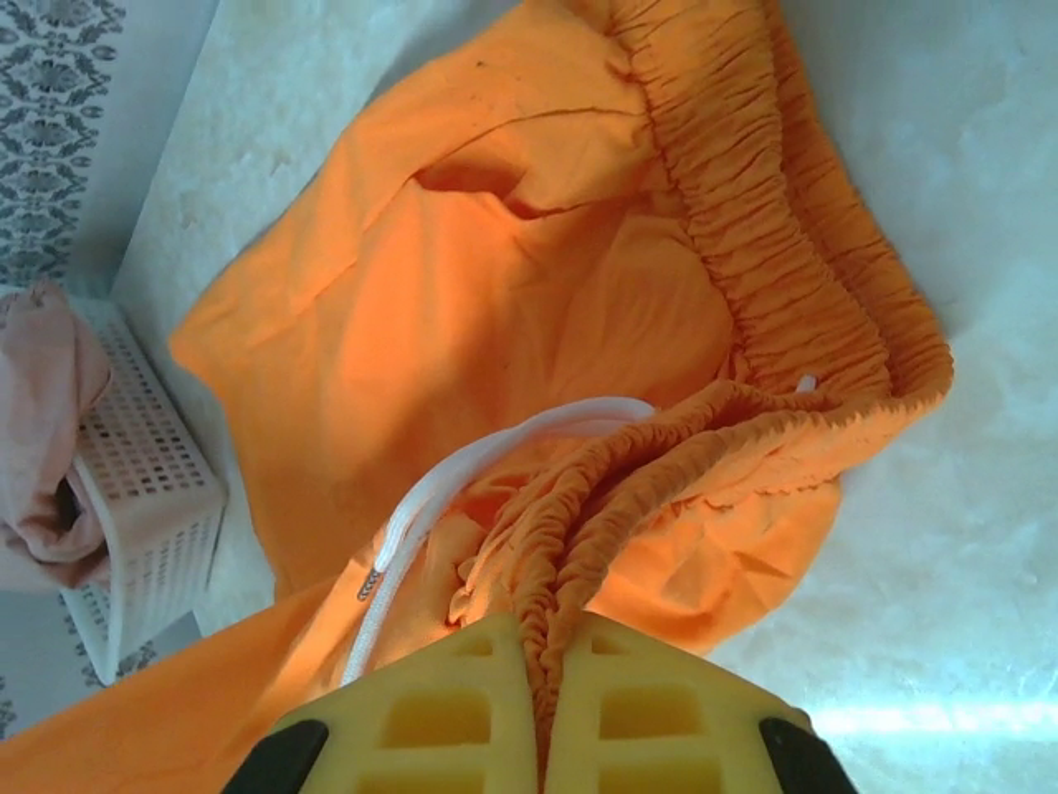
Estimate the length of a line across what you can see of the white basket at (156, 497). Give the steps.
True size ≈ 10.8 cm
Edge pixels: (88, 491), (224, 496)
Apparent size = √((224 − 88)² + (496 − 491)²) = 136 px
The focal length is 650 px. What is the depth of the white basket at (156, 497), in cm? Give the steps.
Depth = focal length × true size ÷ apparent size = 650 × 10.8 ÷ 136 = 51.6 cm
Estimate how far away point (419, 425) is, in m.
0.332
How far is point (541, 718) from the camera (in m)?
0.066
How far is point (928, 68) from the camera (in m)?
0.173
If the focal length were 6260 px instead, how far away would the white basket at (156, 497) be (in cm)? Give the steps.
Depth = focal length × true size ÷ apparent size = 6260 × 10.8 ÷ 136 = 497.1 cm
